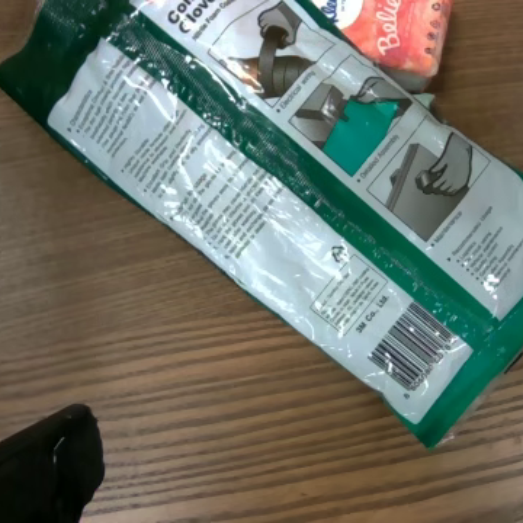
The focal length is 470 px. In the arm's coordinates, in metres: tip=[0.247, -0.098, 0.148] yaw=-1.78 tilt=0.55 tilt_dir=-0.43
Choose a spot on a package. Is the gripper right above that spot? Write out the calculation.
Package: pixel (400, 244)
Going straight down, the gripper lands at: (286, 347)
Error right in the picture ≈ 0.051 m
Error up in the picture ≈ 0.053 m
Picture right, in the arm's axes = (cos(yaw), sin(yaw)) = (cos(-1.78), sin(-1.78)) = (-0.208, -0.978)
Picture up, in the arm's axes = (-sin(yaw), cos(yaw)) = (0.978, -0.208)
Move = error right * picture right + error up * picture up = 0.051 * (-0.208, -0.978) + 0.053 * (0.978, -0.208) = (0.041, -0.061) m
New position = tip + move = (0.247, -0.098) + (0.041, -0.061) = (0.288, -0.159) m
Length of the move = sqrt(0.041^2 + (-0.061)^2) = 0.073 m
Lined up (within 0.02 m)? 0.073 >= 0.02, so no
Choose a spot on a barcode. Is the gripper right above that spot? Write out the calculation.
Barcode: pixel (411, 347)
Going straight down, the gripper lands at: (286, 347)
Error right in the picture ≈ 0.060 m
Error up in the picture ≈ 0.002 m
Picture right, in the arm's axes = (cos(yaw), sin(yaw)) = (cos(-1.78), sin(-1.78)) = (-0.208, -0.978)
Picture up, in the arm's axes = (-sin(yaw), cos(yaw)) = (0.978, -0.208)
Move = error right * picture right + error up * picture up = 0.060 * (-0.208, -0.978) + 0.002 * (0.978, -0.208) = (-0.011, -0.059) m
New position = tip + move = (0.247, -0.098) + (-0.011, -0.059) = (0.236, -0.157) m
Length of the move = sqrt((-0.011)^2 + (-0.059)^2) = 0.060 m
Lined up (within 0.02 m)? 0.060 >= 0.02, so no
